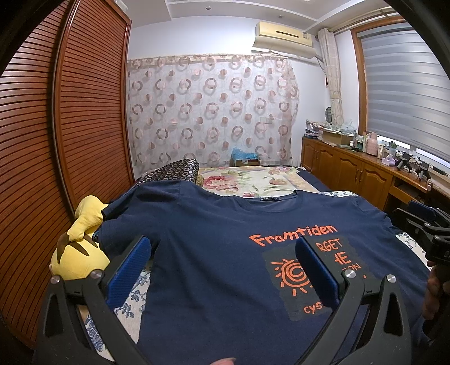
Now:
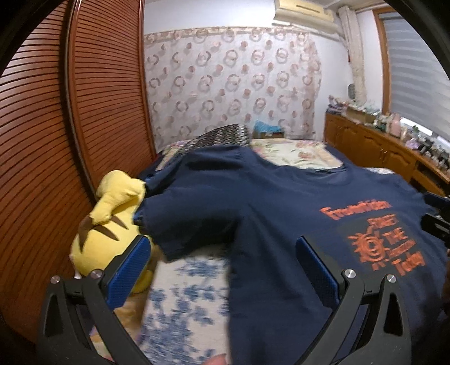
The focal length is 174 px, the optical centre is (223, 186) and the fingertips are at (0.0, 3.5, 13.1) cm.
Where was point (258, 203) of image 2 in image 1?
[182, 230]
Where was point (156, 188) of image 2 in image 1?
[110, 214]
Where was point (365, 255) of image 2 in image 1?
[286, 280]
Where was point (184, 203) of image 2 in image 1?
[127, 227]
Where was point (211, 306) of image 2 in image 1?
[135, 304]
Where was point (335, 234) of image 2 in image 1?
[259, 259]
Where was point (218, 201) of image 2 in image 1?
[148, 226]
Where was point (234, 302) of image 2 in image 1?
[148, 302]
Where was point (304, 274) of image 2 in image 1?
[212, 291]
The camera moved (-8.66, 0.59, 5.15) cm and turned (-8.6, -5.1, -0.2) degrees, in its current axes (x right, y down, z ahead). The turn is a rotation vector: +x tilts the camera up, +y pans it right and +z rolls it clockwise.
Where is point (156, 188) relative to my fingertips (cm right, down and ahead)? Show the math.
Same point in image 1: (110, 214)
Lens distortion: too large to triangulate
Depth ≈ 24.5 cm
Right of the camera ≈ -9.9 cm
Down from the camera ≈ 0.2 cm
Offset = (right, down, depth) − fingertips = (-9.9, 0.2, 24.5) − (0.0, 3.5, 13.1) = (-9.9, -3.3, 11.4) cm
Is that point where the fingertips would close? no
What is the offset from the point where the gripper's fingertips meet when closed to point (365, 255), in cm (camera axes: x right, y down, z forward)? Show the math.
Same point in image 1: (286, 280)
Lens distortion: too large to triangulate
Depth ≈ 16.2 cm
Right of the camera ≈ 19.3 cm
Down from the camera ≈ 9.4 cm
Offset = (right, down, depth) − fingertips = (19.3, 9.4, 16.2) − (0.0, 3.5, 13.1) = (19.3, 5.9, 3.1) cm
Is that point where the fingertips would close? no
